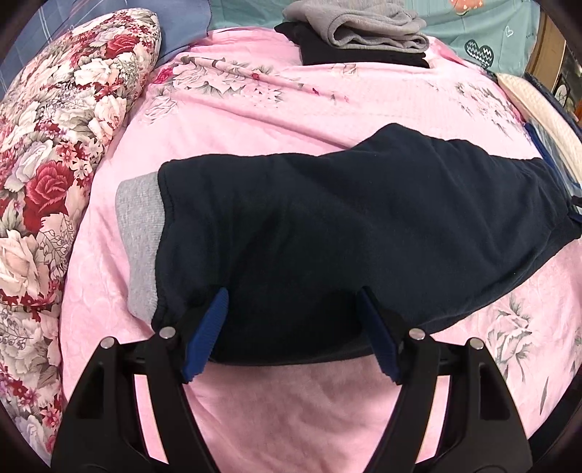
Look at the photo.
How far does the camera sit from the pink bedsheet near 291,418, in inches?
3.9 in from the camera.
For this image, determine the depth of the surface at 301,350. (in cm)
Its depth is about 10.8 cm.
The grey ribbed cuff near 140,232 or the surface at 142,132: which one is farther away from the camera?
The more distant is the surface at 142,132.
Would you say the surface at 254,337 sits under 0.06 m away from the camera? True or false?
False.
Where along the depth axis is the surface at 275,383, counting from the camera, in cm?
I'd say 11.1 cm.
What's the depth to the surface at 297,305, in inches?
I'd estimate 4.6 in.
